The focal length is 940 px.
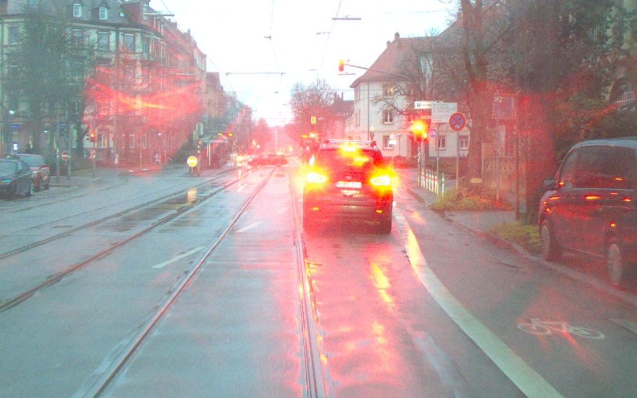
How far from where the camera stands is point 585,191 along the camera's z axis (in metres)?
11.4

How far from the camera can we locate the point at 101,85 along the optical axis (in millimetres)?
79419

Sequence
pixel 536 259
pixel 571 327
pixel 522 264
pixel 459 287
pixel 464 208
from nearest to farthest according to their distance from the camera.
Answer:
pixel 571 327, pixel 459 287, pixel 522 264, pixel 536 259, pixel 464 208

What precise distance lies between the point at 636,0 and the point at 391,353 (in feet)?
107

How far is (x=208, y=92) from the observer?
2387 inches

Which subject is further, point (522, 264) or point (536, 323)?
point (522, 264)

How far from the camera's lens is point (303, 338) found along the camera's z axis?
26.8 feet

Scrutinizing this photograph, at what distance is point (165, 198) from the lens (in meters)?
60.6

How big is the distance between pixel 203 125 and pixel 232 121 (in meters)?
8.20

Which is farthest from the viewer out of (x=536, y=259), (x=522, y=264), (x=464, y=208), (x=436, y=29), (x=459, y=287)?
(x=436, y=29)

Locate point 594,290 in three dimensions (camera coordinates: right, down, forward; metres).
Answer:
(3.42, 1.08, 11.77)

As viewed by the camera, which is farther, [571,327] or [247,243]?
[247,243]

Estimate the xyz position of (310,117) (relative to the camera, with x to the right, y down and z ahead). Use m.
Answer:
(-0.55, -5.14, 61.81)

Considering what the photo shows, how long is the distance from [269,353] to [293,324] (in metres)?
1.29

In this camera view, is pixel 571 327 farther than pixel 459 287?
No

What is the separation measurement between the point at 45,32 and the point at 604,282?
2489 inches

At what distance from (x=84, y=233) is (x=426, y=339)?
1171cm

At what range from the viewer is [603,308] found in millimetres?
10628

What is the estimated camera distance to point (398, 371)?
680cm

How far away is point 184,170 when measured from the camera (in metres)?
60.8

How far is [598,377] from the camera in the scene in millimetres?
6979

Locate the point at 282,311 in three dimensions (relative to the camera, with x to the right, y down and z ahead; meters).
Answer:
(-0.36, 1.06, 9.43)

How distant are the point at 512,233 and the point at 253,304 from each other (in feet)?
32.1
